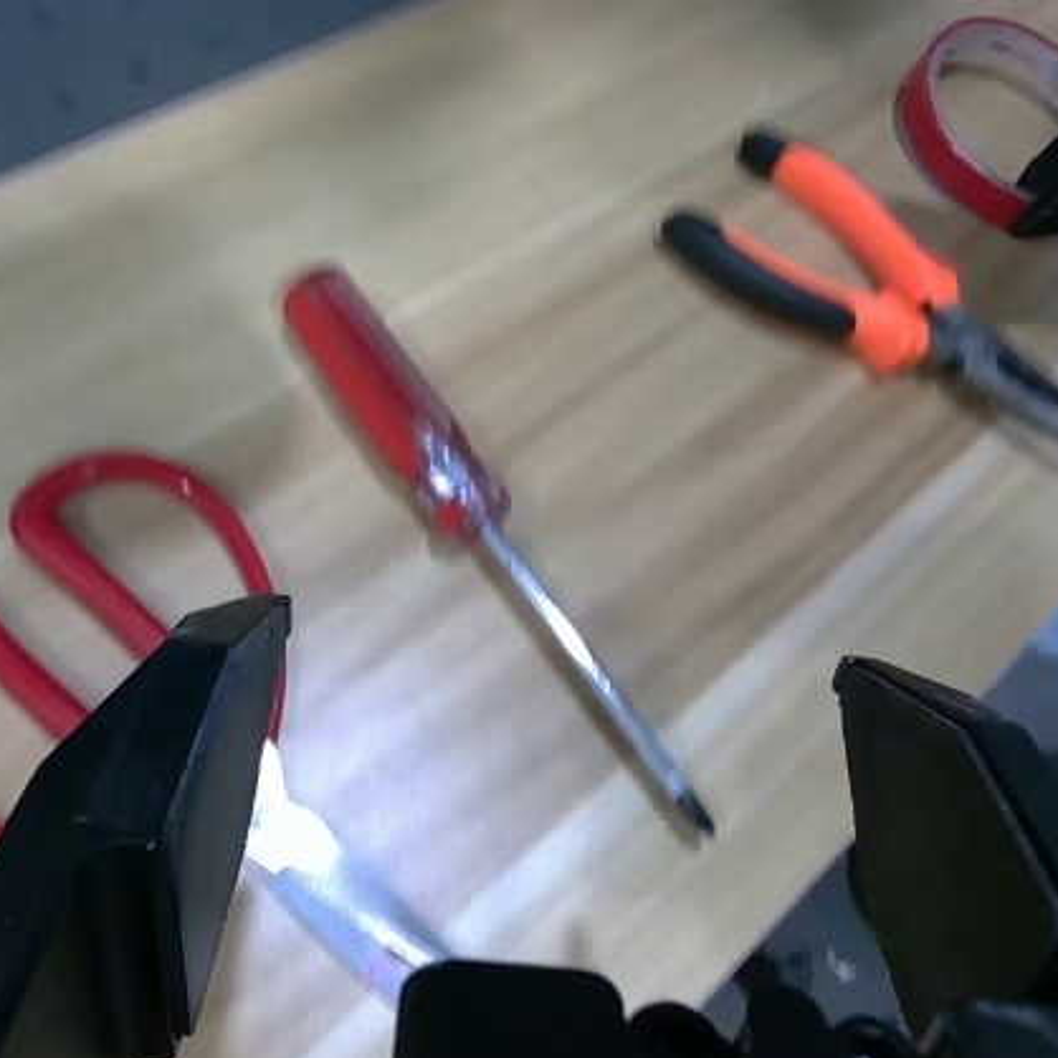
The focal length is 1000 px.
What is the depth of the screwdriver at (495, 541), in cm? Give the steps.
Real size ≈ 18.1 cm
Edge pixels: (299, 279), (712, 830)
Size in the image = √((712 - 299)² + (830 - 279)²) = 689 px
Distance from the camera = focal length · real size / size in the image = 1000 · 18.1 / 689 = 26.3 cm
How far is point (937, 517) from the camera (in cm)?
29.4
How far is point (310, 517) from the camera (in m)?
0.269
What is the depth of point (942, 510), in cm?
29.5
